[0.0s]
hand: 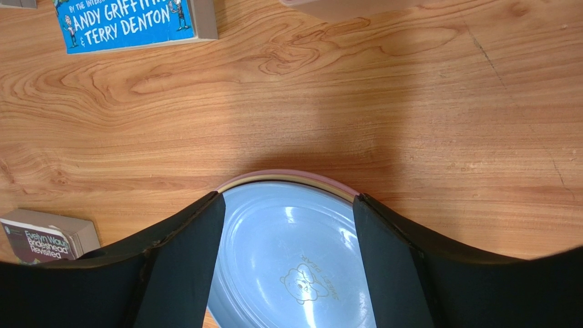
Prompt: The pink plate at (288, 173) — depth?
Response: roughly 20.3 centimeters

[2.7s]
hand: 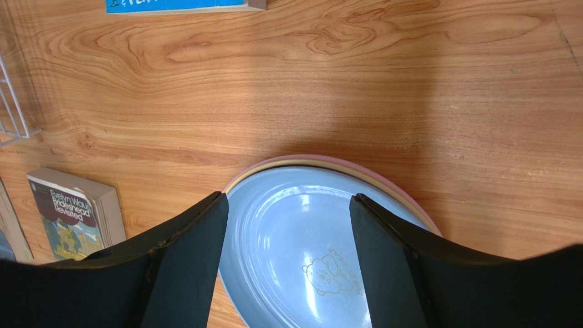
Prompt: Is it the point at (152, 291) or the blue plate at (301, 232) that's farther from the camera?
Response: the blue plate at (301, 232)

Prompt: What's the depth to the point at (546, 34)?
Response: roughly 15.5 centimeters

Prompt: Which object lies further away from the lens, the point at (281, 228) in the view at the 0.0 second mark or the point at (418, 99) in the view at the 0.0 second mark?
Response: the point at (281, 228) in the view at the 0.0 second mark

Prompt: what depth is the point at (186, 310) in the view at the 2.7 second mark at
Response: roughly 9.4 centimeters

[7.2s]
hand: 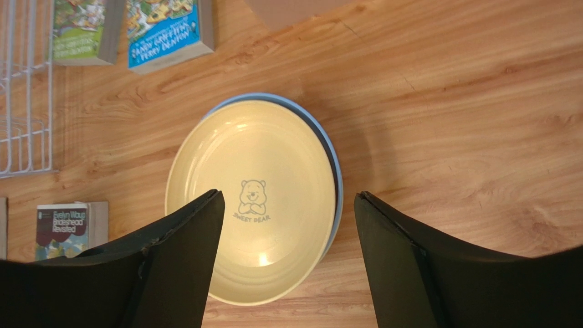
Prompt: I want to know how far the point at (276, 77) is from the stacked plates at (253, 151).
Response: roughly 9.6 centimeters

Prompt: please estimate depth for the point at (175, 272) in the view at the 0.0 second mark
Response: roughly 8.9 centimeters

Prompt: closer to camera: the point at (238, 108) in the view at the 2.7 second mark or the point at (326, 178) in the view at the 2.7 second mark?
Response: the point at (326, 178) in the view at the 2.7 second mark

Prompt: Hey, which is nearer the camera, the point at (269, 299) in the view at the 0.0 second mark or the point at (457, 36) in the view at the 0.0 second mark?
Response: the point at (457, 36) in the view at the 0.0 second mark

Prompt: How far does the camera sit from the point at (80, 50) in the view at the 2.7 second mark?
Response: roughly 28.4 centimeters

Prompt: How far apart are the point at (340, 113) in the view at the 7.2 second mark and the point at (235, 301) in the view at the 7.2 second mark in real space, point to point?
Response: roughly 22.1 centimeters

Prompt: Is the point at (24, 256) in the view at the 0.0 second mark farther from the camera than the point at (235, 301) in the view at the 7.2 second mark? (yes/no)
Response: yes

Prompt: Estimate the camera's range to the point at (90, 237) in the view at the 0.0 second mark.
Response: roughly 33.8 centimeters

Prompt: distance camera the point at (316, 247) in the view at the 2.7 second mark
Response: roughly 23.3 centimeters

